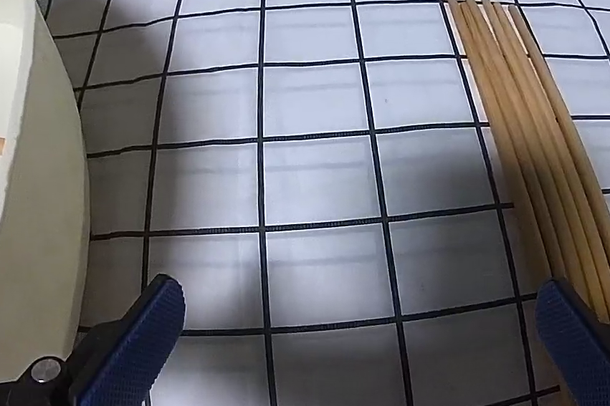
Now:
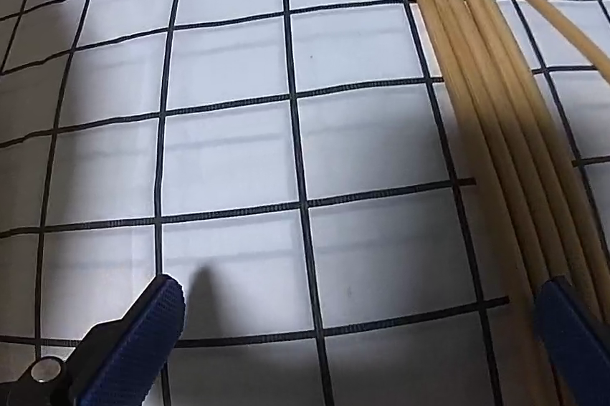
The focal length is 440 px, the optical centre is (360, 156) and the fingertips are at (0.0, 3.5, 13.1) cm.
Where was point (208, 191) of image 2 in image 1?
[305, 206]
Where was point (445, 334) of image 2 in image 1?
[491, 320]
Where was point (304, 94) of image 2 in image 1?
[381, 131]
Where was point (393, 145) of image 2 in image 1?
[452, 175]
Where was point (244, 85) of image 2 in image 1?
[329, 120]
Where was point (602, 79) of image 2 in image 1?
out of view
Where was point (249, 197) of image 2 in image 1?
[340, 212]
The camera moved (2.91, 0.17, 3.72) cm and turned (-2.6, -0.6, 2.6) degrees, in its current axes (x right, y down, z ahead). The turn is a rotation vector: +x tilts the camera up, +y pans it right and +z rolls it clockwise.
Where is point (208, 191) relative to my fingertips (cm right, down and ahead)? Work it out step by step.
In image 1: (305, 206)
Lens distortion: small
With the camera's turn undone = (305, 206) rotated by (2.6, 0.6, -2.6) degrees = (312, 188)
Disparity in x = 312 - 208 = 104 px
Pixels from centre = 312 - 360 = -48 px
Depth = (focal length * move right - pixels from centre * move ahead) / disparity = (440 * 2.91 - (-48) * 3.72) / 104 = (1280.4 - (-178.56)) / 104 = 1458.96 / 104 = 14.0 cm
Right of the camera ~ -5.1 cm
Down from the camera ~ 1.2 cm
From the fingertips = (right, down, depth) - fingertips = (-5.1, 1.2, 14.0) - (0.0, 3.5, 13.1) = (-5.1, -2.3, 0.9) cm
If I closed now, would that point be between the fingertips? no
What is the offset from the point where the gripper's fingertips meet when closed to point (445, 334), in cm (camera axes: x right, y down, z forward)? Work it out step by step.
In image 1: (491, 320)
Lens distortion: too large to triangulate
Estimated depth ~ 11.6 cm
Right of the camera ~ 2.4 cm
Down from the camera ~ 5.0 cm
From the fingertips = (right, down, depth) - fingertips = (2.4, 5.0, 11.6) - (0.0, 3.5, 13.1) = (2.4, 1.5, -1.5) cm
If I closed now, would that point be between the fingertips? maybe
